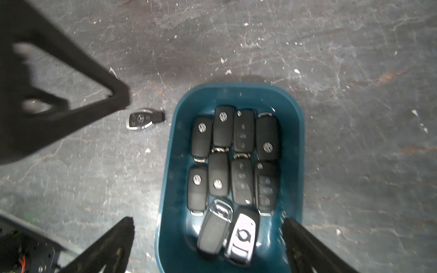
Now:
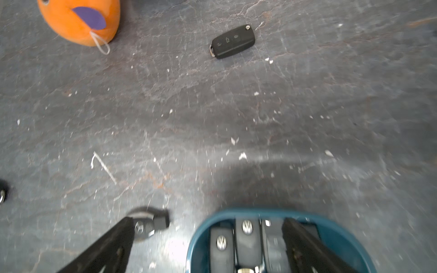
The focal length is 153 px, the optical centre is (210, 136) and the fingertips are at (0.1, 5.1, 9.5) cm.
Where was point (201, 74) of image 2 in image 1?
[203, 8]
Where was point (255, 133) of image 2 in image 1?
[240, 55]
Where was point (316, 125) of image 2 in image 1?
[290, 50]
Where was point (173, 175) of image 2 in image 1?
[171, 85]
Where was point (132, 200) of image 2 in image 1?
[137, 103]
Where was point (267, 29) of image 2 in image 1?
out of view
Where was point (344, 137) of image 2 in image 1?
[311, 59]
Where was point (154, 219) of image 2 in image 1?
[152, 113]
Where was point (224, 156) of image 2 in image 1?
[214, 71]
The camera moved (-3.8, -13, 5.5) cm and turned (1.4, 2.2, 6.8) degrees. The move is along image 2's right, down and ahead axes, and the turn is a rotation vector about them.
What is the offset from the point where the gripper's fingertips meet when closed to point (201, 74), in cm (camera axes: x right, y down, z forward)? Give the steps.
Match in image 1: (203, 8)
Lens distortion: small, but non-square pixels can throw off triangulation
Estimated depth ≈ 25.1 cm
Right of the camera ≈ -1.5 cm
Down from the camera ≈ -9.5 cm
Offset = (right, down, depth) − fingertips = (-1.5, -9.5, 25.1) − (0.1, 5.1, 9.5) = (-1.6, -14.6, 15.6) cm
If I closed now, would that point be between the fingertips? no
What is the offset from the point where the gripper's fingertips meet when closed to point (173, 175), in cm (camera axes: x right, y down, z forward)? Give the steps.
Match in image 1: (171, 85)
Lens distortion: small, but non-square pixels can throw off triangulation
Estimated depth ≈ 23.7 cm
Right of the camera ≈ -5.7 cm
Down from the camera ≈ 5.6 cm
Offset = (right, down, depth) − fingertips = (-5.7, 5.6, 23.7) − (0.1, 5.1, 9.5) = (-5.8, 0.5, 14.2) cm
If I closed now, would that point be between the fingertips? no
